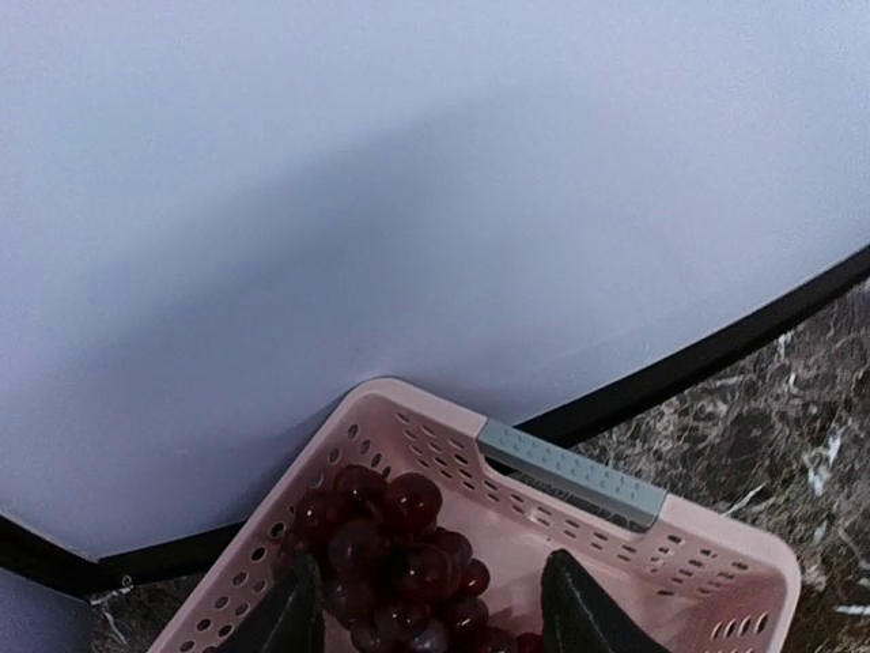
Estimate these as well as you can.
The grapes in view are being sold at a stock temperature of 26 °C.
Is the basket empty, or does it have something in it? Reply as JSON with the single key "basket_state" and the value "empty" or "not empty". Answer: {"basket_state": "not empty"}
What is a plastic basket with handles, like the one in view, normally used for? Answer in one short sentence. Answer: It is used for holding and carrying things.
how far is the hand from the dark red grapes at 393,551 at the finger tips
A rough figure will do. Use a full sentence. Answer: From the end effector fingertips to the dark red grapes at 393,551 it is 9 centimeters.
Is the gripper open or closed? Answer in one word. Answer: Open
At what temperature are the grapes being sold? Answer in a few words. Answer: 26 °C
